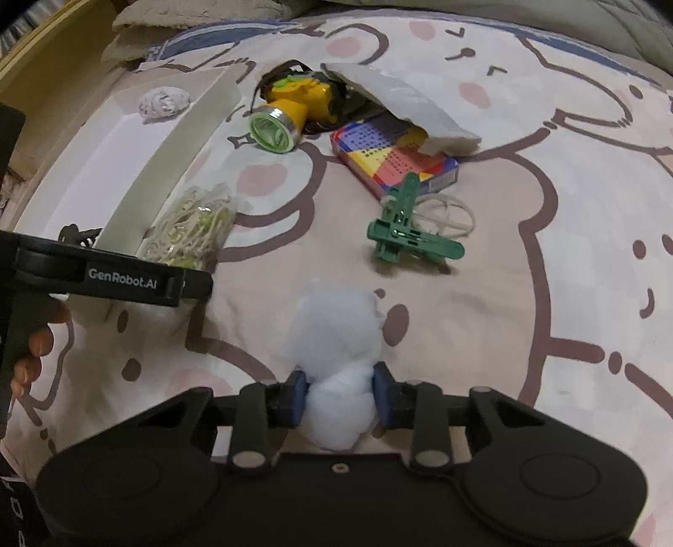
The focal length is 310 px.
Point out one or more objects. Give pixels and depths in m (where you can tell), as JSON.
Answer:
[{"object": "white fluffy wad", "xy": [336, 366], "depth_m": 0.123}, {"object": "white ring", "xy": [451, 214]}, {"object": "yellow headlamp", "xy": [290, 110], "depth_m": 0.234}, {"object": "colourful card box", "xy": [395, 160], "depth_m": 0.203}]

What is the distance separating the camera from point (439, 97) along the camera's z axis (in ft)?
0.816

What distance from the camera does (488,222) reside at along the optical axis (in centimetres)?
18.8

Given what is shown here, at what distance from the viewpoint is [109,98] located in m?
0.333

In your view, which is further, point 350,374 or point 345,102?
point 345,102

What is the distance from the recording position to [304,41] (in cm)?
32.5

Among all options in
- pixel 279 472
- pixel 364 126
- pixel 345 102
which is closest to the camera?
pixel 279 472

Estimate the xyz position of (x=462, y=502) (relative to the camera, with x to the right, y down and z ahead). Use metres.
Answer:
(0.021, 0.037, 0.044)

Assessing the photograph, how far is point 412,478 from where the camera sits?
51 millimetres

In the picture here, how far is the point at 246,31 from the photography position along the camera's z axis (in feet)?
1.248

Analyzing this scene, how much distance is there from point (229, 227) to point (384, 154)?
0.125 m

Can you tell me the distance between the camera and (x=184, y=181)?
27.1 centimetres

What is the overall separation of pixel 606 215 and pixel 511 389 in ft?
0.510

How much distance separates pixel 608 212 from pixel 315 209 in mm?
227

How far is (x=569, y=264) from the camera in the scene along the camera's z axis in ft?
0.541

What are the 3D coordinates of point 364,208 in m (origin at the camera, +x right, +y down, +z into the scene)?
(0.015, -0.059, 0.212)

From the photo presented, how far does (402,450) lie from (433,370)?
0.150ft
